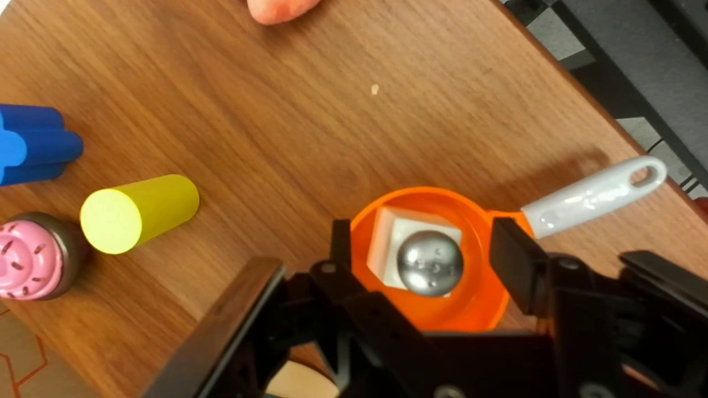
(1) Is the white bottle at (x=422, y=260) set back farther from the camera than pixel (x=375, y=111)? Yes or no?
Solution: no
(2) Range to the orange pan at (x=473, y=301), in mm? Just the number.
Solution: 226
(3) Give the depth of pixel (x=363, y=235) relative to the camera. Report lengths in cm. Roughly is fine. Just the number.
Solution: 21
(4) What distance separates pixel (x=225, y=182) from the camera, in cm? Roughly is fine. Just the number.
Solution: 24
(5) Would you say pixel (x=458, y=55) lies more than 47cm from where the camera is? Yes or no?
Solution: no
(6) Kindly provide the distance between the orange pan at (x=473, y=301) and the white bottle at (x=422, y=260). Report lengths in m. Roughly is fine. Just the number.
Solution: 0.09
